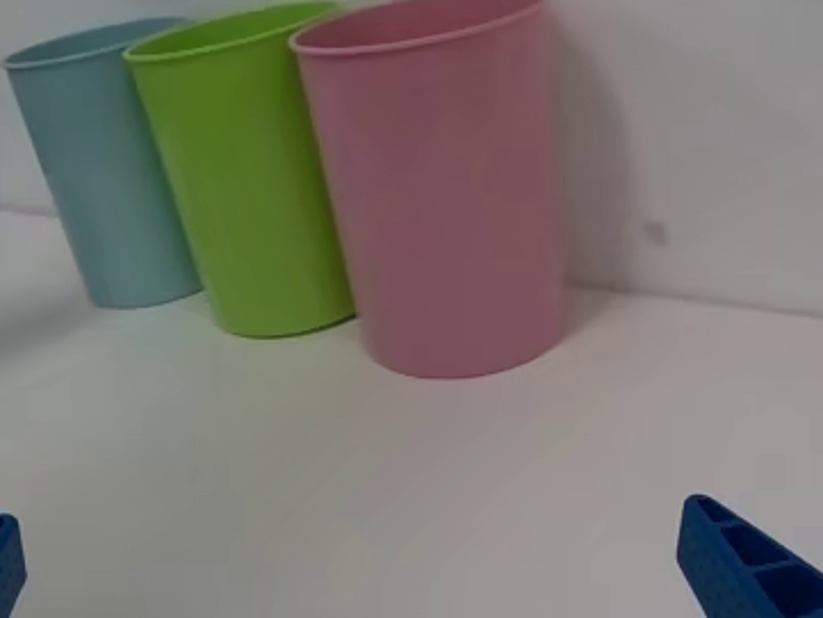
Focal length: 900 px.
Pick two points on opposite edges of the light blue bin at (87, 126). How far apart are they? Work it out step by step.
True span ≈ 24.6 cm
Edge pixels: (91, 31), (112, 306)
Apparent span = √((112 - 91)² + (306 - 31)²) = 276 px
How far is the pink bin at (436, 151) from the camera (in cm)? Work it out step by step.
True span ≈ 13.2 cm
Edge pixels: (336, 212), (553, 159)
Apparent span = √((553 - 336)² + (212 - 159)²) = 223 px
Depth = focal length × true span / apparent span = 900 × 13.2 / 223 = 53.3 cm
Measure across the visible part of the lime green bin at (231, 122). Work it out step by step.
True span ≈ 25.0 cm
Edge pixels: (228, 16), (298, 332)
Apparent span = √((298 - 228)² + (332 - 16)²) = 324 px
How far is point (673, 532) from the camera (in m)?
0.40
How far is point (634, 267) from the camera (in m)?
0.61
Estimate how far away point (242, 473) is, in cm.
51.0
